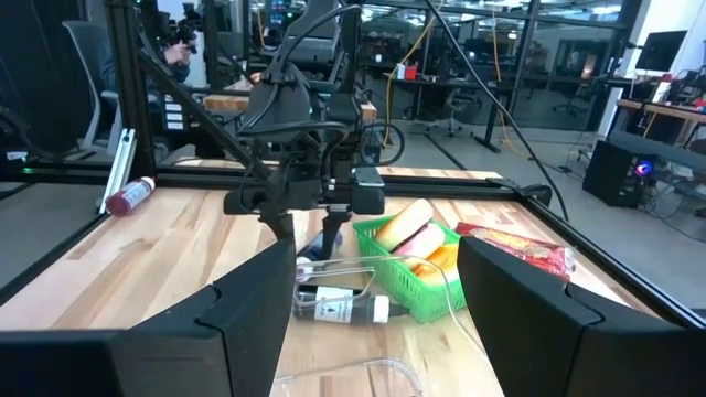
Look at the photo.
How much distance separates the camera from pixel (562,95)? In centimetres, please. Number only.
474.7
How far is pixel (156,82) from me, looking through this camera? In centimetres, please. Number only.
59.5
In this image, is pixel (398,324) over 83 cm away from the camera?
No.
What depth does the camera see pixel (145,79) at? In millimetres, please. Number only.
595
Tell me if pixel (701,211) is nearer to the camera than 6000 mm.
Yes.
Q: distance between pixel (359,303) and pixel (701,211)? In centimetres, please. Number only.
362.7
